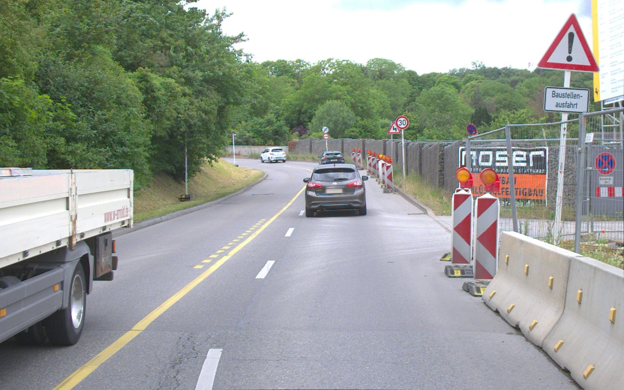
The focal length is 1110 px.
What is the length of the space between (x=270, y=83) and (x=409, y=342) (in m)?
40.9

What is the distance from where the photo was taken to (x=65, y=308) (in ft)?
29.4

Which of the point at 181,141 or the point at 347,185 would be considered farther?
the point at 181,141

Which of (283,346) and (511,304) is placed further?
(511,304)

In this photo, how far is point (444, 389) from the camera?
26.0 ft

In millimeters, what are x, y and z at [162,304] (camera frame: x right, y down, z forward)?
(-1691, 1287, 12729)

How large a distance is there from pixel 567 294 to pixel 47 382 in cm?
448

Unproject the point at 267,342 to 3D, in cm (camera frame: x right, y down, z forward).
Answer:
(-38, 135, 1002)

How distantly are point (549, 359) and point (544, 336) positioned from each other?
0.66m

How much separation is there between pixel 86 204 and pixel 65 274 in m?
0.65

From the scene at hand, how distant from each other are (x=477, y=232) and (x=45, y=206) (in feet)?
30.2

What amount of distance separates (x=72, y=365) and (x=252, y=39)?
4116 cm

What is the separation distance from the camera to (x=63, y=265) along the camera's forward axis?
9565mm

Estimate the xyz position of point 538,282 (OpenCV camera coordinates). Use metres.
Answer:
(2.28, 0.90, 11.09)

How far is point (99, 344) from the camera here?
32.9 feet

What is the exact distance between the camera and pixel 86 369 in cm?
874

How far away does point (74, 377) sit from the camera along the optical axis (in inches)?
327

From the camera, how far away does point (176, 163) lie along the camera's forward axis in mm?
47138

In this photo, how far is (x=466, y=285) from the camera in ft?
48.7

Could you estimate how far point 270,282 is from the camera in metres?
15.2

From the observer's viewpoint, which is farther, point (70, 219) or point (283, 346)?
point (283, 346)

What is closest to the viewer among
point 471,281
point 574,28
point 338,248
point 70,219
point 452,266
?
point 70,219

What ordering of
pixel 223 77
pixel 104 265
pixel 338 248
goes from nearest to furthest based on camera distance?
pixel 104 265 < pixel 338 248 < pixel 223 77
